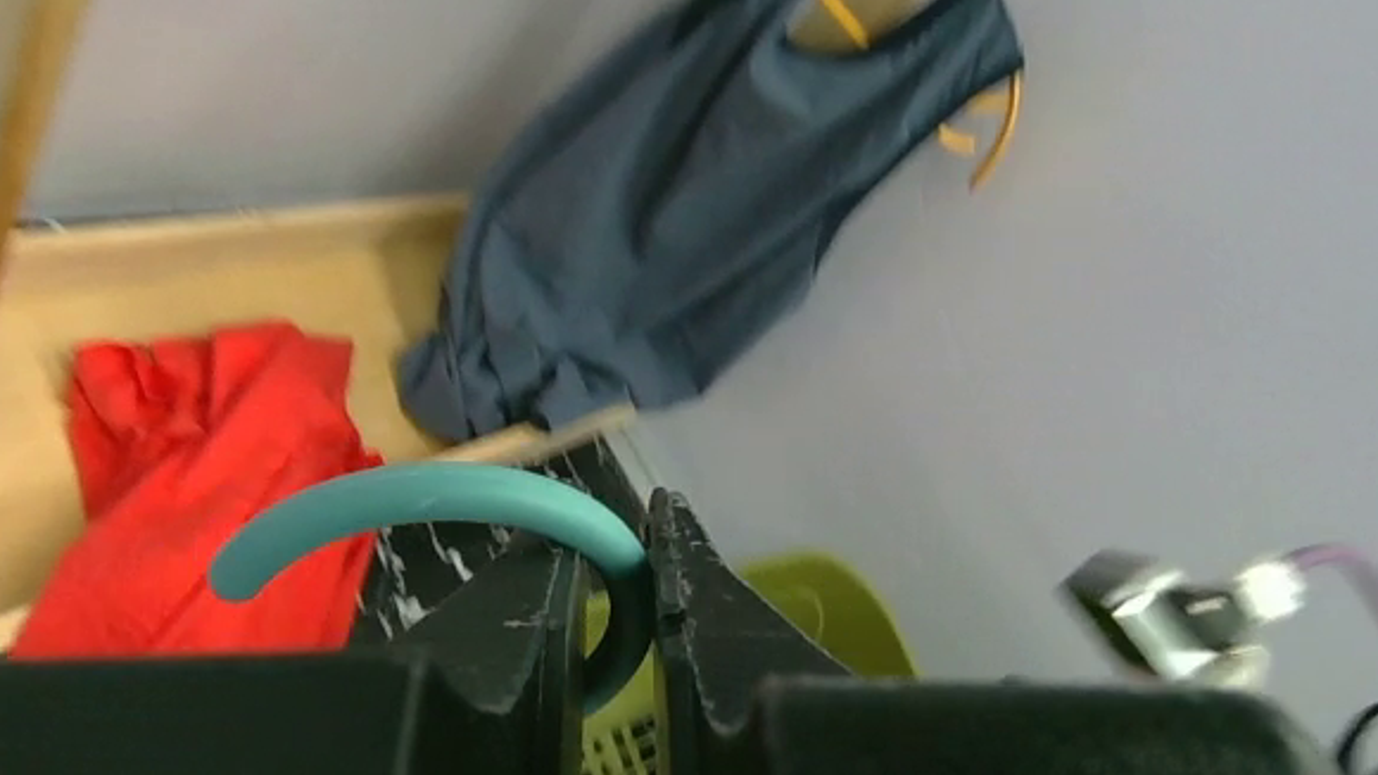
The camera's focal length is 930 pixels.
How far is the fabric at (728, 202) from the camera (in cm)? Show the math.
Real span ~ 23.0 cm
Endpoints: (601, 65), (806, 286)
Apparent span = sqrt((806 - 601)**2 + (286 - 65)**2) = 301 px
Distance = focal length * real span / apparent span = 930 * 23.0 / 301 = 71.1 cm
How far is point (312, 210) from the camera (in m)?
0.712
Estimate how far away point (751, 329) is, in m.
0.766
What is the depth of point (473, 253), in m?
0.708
